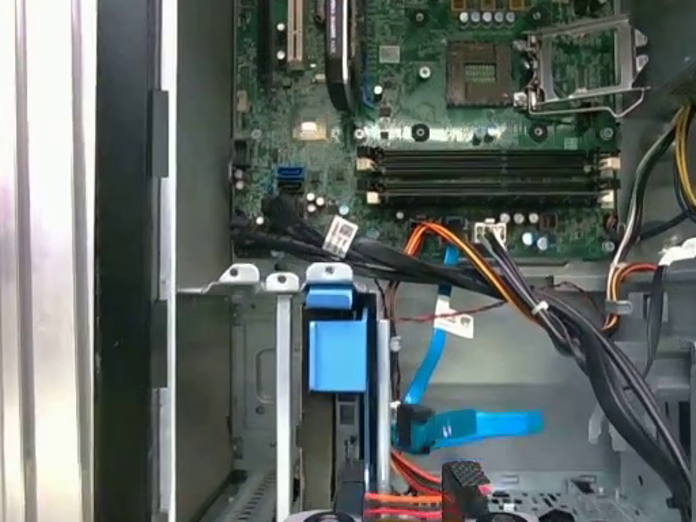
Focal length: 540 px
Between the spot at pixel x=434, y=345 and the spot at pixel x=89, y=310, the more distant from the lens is the spot at pixel x=89, y=310.
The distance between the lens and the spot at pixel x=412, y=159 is 34 cm.
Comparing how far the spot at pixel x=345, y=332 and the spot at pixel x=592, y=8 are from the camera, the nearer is the spot at pixel x=345, y=332.
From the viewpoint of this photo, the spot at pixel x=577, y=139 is 34 cm away.
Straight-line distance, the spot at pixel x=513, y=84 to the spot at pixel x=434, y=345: 18 cm.
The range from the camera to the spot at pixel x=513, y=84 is 34 cm.
